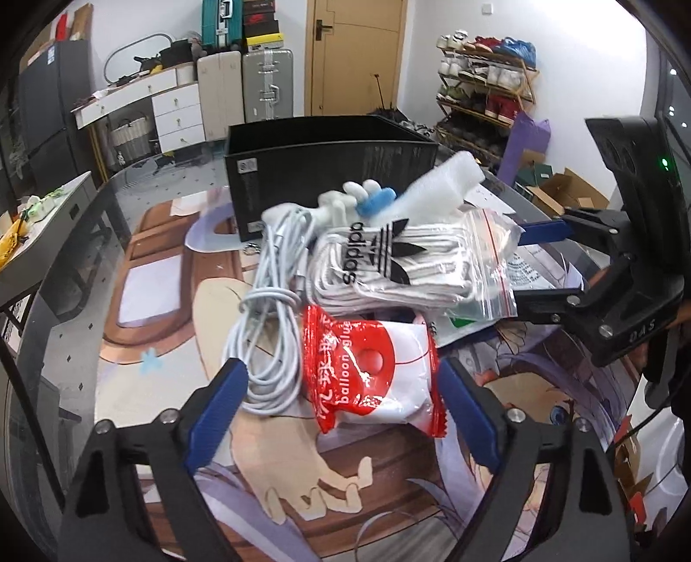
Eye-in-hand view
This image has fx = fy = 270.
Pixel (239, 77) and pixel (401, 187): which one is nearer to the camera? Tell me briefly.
From the camera's viewpoint, the closer of pixel (239, 77) and pixel (401, 187) is pixel (401, 187).
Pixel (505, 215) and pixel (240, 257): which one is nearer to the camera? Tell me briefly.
From the camera's viewpoint, the closer of pixel (505, 215) and pixel (240, 257) is pixel (240, 257).
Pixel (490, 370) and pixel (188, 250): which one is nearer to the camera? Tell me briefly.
From the camera's viewpoint, the closer of pixel (490, 370) and pixel (188, 250) is pixel (490, 370).
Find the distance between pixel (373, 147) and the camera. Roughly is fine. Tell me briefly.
Pixel (373, 147) sits 183 millimeters from the camera.
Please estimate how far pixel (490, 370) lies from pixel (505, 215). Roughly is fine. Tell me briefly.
The straight-line distance between pixel (490, 370) and pixel (505, 215) is 226 millimeters.
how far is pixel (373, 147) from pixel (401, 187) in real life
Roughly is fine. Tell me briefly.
The segment joining pixel (401, 187) and pixel (373, 147) has a length of 48 millimeters.
